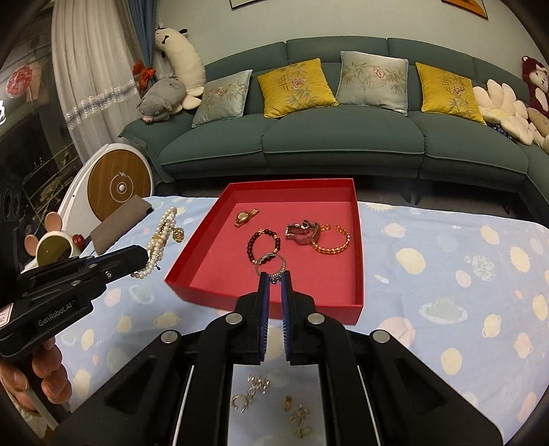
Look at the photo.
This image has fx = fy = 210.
Comparing the surface at [268, 358] and the surface at [363, 230], the more distant object is the surface at [363, 230].
The direct distance between the surface at [269, 84] and the surface at [261, 346] works out to 133 cm.
From the look of it, the surface at [426, 238] is 27 cm from the camera.
Of the surface at [269, 84] and the surface at [261, 346], the camera is closer to the surface at [261, 346].
Of the pair the surface at [197, 319] and the surface at [236, 390], the one farther out is the surface at [197, 319].
The distance of the surface at [363, 230] from the surface at [426, 238] is about 11 cm.
